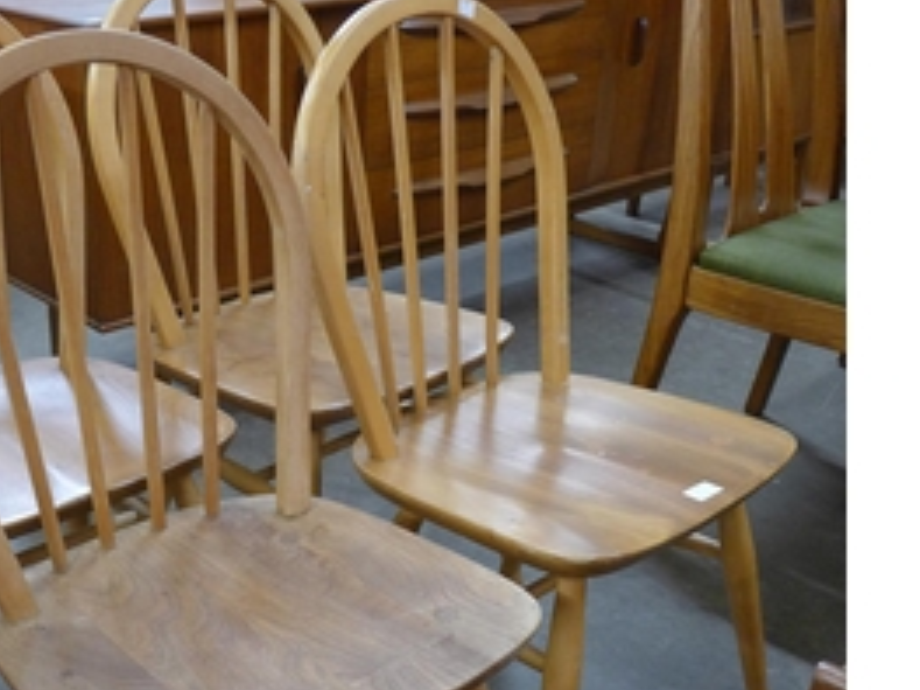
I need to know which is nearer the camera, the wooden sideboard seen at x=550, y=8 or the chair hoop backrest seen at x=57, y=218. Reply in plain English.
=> The chair hoop backrest, it seems.
